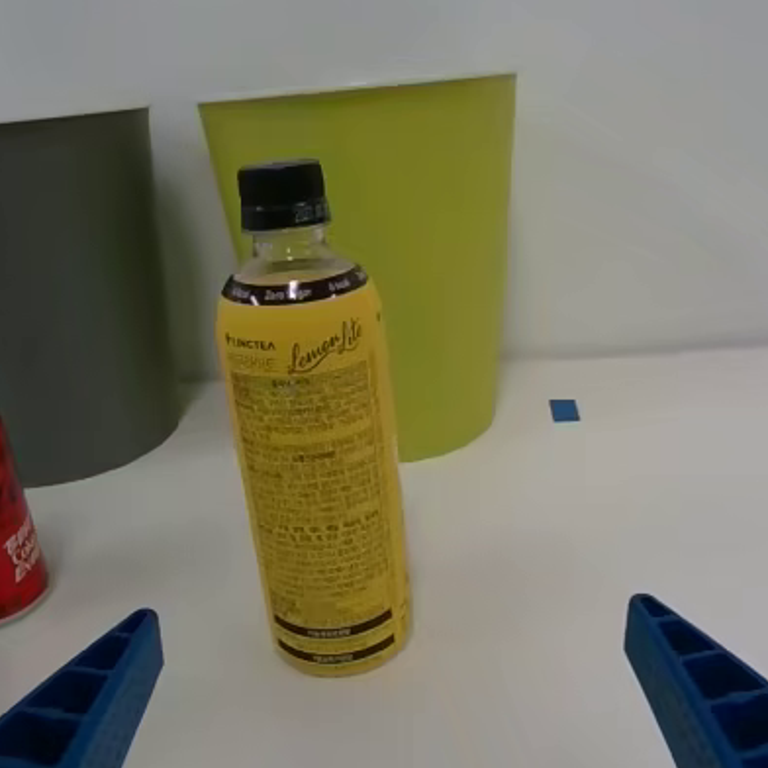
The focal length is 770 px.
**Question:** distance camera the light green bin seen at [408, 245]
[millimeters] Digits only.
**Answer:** 439

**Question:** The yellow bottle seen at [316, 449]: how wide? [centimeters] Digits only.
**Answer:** 6.2

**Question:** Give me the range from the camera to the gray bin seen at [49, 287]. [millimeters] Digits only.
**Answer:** 459

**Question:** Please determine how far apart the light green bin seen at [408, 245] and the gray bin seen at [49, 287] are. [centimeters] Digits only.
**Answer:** 21.6

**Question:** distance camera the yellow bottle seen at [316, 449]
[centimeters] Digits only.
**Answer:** 28.4

